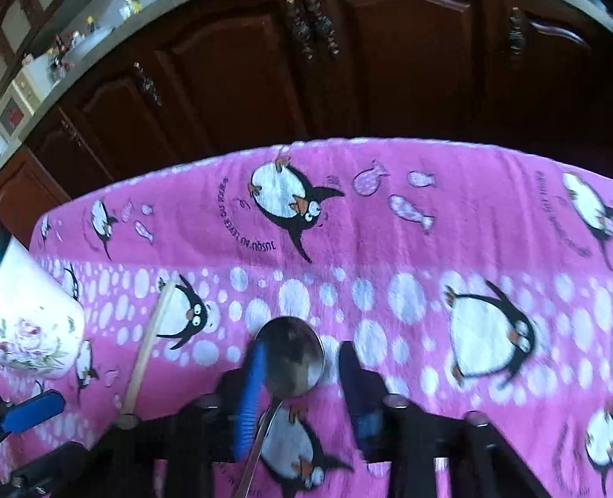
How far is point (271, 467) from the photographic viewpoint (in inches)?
4.07

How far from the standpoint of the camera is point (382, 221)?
0.138 metres

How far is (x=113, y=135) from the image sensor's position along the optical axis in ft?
2.148

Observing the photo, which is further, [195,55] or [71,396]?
[195,55]

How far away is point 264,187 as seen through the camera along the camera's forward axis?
6.25 inches

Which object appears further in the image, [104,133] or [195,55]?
[104,133]

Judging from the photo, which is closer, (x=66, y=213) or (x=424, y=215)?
(x=424, y=215)

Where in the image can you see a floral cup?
(29, 325)

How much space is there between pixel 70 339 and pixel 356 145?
11.06 inches

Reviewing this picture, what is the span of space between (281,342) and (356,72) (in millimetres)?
562

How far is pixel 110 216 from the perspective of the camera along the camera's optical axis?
0.676ft

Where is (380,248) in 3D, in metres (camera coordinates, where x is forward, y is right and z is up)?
(0.138, 0.038, 0.001)

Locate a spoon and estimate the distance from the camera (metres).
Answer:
(292, 356), 0.125 metres

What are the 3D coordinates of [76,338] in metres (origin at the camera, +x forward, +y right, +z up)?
(0.180, -0.215, -0.076)

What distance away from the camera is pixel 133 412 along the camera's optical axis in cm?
13.2

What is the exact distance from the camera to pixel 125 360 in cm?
15.8

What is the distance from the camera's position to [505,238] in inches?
4.56

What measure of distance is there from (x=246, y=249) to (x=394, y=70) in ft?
1.730
